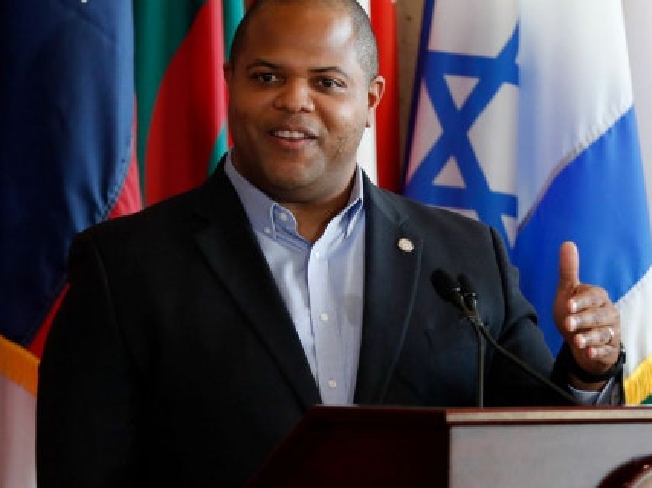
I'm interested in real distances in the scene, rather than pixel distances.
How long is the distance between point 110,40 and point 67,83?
0.47 feet

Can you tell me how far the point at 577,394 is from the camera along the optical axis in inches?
142

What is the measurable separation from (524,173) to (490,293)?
6.69ft

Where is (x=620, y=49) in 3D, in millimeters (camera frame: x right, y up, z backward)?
(668, 442, -6092)

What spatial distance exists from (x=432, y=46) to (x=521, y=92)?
0.24m

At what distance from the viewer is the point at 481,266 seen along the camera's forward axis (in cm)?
414

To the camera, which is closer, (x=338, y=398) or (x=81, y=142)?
(x=338, y=398)

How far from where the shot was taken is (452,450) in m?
2.39

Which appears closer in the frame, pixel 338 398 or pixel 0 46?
pixel 338 398

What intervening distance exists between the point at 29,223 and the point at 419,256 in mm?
1325

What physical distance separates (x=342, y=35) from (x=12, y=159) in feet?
4.06

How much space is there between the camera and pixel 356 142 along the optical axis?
414 cm

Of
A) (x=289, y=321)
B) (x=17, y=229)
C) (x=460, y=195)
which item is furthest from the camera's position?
(x=460, y=195)

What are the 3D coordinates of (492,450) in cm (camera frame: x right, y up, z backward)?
(15, -19, -244)

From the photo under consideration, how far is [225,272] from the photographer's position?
3.85 meters

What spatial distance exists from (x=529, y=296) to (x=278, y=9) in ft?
6.44

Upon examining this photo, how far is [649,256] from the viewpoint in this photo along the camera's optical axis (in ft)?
19.8

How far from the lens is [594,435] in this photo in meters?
2.54

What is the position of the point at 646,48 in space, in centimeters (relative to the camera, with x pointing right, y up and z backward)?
(77, 47, -643)

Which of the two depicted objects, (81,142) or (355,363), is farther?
(81,142)

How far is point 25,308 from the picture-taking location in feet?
16.9

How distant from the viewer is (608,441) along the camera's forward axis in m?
2.55

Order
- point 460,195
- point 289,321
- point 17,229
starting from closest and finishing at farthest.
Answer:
point 289,321
point 17,229
point 460,195
